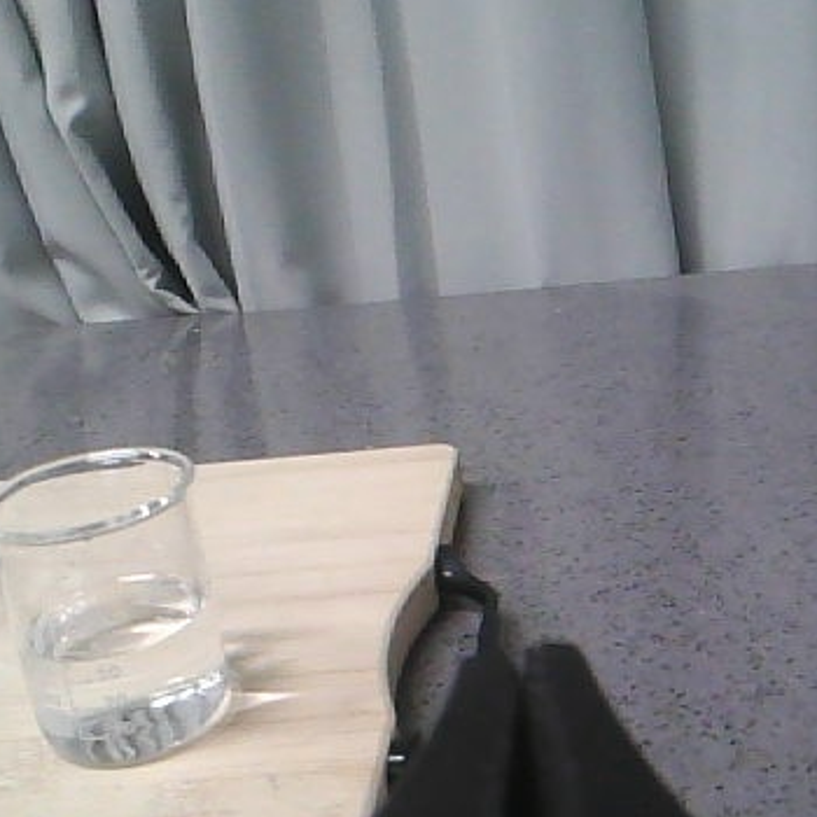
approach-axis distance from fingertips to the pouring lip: 16.5 centimetres
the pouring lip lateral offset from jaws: 9.8 centimetres left
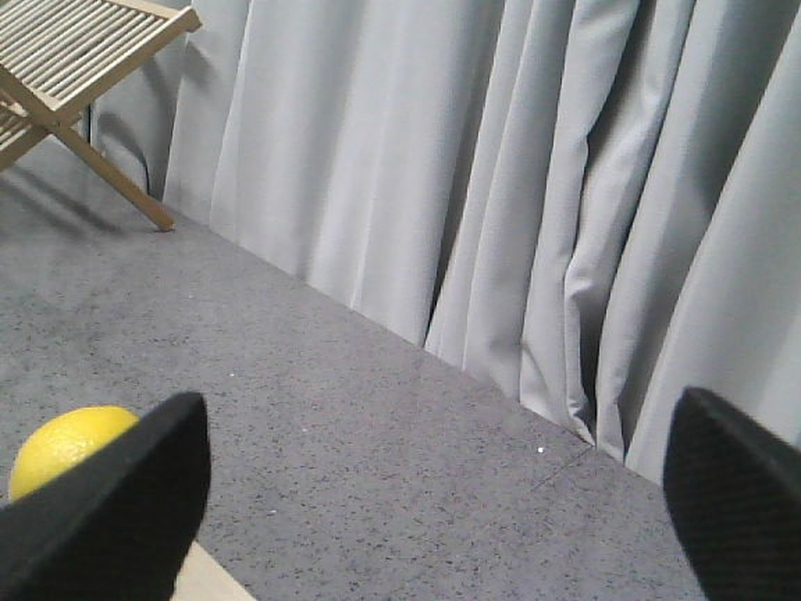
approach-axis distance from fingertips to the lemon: 19.5 centimetres
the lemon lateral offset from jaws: 18.4 centimetres left
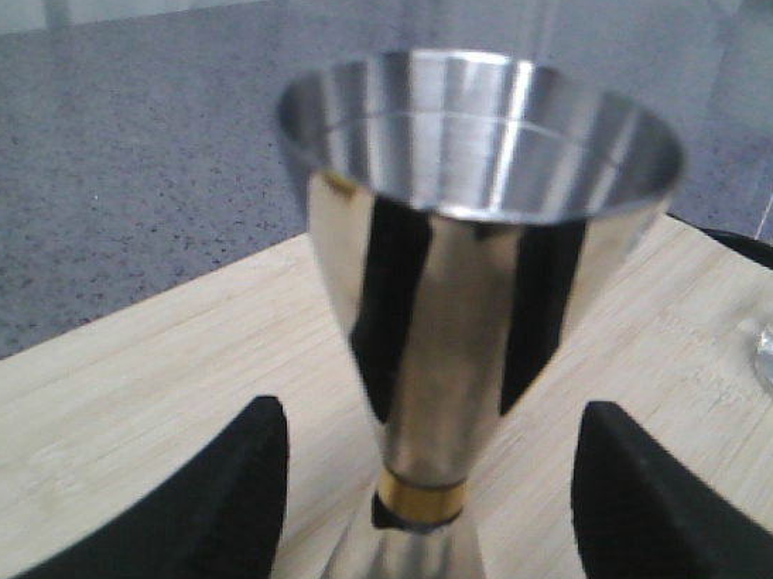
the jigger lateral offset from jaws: 0.7 centimetres right
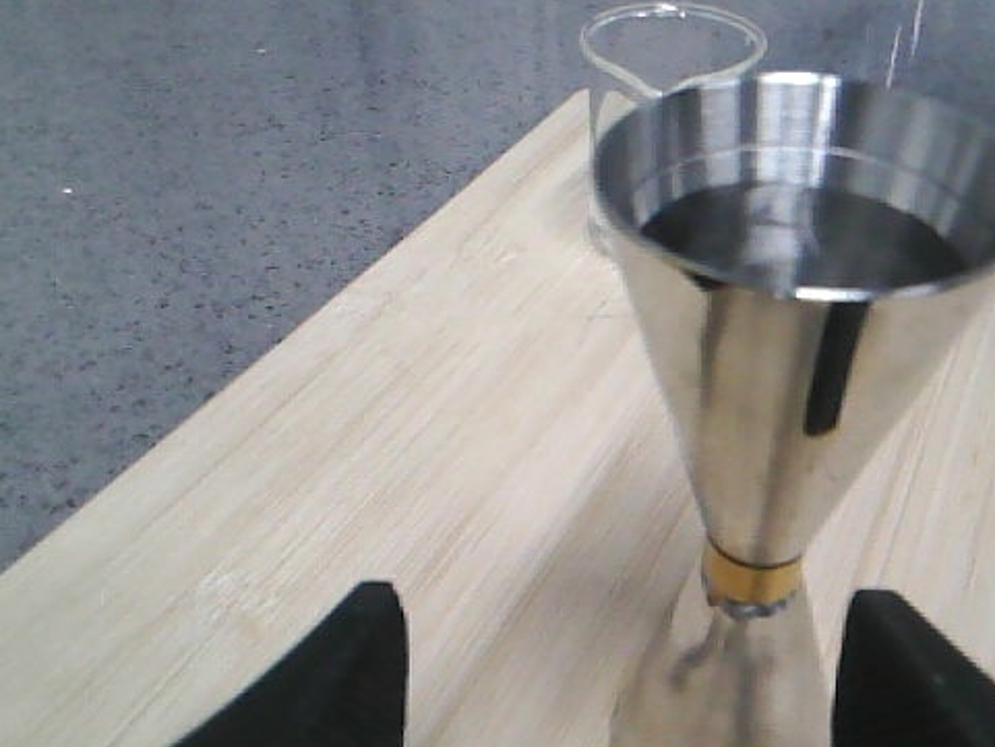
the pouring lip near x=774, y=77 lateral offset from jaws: 2.0 centimetres right
